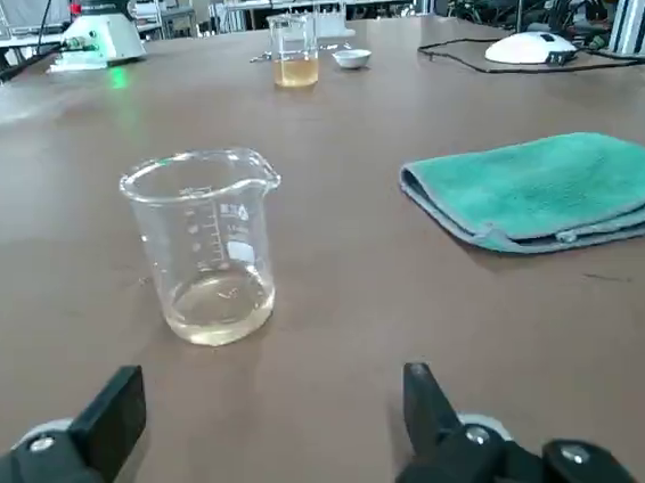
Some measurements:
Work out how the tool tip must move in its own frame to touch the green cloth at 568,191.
0.168 m right / 0.053 m up / 0.116 m forward
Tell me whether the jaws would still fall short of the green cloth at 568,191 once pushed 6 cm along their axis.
yes
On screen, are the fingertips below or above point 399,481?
above
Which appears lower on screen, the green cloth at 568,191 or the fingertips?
the fingertips
